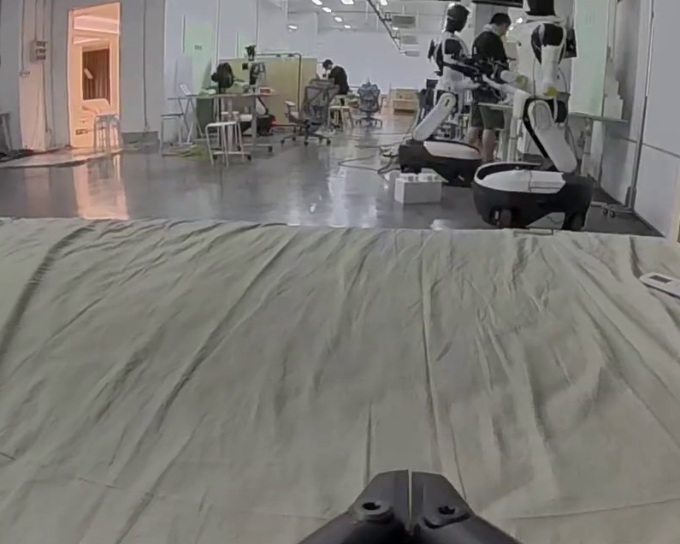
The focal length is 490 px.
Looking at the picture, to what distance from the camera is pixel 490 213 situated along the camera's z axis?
2.734m

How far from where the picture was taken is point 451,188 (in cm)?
372.5

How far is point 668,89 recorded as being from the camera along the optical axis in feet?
7.582

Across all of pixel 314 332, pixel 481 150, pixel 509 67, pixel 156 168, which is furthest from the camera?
pixel 156 168

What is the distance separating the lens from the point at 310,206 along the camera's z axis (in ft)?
11.371

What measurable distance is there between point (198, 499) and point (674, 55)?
312.2cm

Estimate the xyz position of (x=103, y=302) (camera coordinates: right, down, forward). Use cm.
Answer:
(-34.7, 4.3, 66.1)

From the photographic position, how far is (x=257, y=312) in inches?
24.91

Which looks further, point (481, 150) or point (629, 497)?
point (481, 150)

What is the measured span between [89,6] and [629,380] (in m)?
8.140

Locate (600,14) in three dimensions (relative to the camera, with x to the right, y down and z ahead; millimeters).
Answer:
(1958, -2025, 3040)

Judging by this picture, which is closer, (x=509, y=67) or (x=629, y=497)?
(x=629, y=497)

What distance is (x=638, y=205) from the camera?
9.413ft

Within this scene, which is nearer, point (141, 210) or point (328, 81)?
point (141, 210)

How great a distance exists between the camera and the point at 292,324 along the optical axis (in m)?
0.605

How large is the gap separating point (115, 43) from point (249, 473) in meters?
7.668

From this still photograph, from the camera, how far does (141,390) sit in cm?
46.5

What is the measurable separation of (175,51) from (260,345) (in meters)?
6.942

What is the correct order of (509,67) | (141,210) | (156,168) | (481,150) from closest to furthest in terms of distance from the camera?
(509,67) → (141,210) → (481,150) → (156,168)

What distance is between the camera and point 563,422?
1.323 ft

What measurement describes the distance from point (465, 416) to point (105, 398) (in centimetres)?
35.4

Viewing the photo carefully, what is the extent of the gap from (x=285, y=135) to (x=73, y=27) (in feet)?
12.925

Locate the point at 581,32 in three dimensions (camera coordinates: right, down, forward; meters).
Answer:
(1.943, -2.015, 3.366)
